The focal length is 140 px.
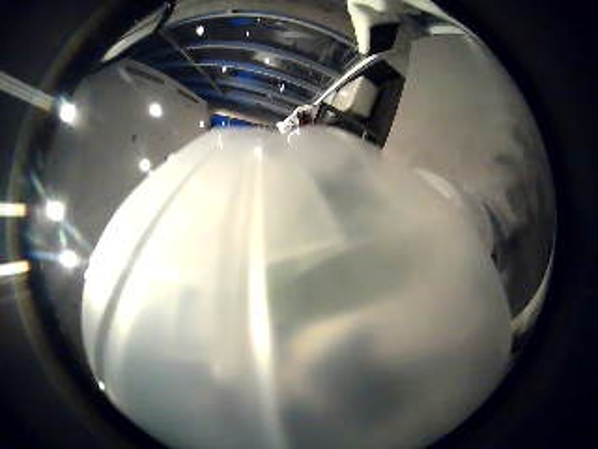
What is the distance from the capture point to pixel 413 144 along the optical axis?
195 mm

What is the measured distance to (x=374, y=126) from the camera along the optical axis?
1.15 meters

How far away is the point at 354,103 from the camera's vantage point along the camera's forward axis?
1.09 meters

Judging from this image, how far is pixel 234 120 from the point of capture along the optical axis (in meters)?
4.70

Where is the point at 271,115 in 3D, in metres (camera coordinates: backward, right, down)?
(-4.362, -0.968, -3.850)

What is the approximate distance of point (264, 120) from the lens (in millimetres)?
4423

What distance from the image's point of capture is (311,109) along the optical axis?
1148mm

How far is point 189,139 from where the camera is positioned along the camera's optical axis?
3.77 metres

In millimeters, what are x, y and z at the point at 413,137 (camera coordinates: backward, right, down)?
(-194, 218, -158)

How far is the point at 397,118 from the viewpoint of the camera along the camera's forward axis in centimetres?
23.1

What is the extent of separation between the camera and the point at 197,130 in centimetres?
394.3

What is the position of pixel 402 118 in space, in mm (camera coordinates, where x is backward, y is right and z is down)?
(-218, 226, -222)
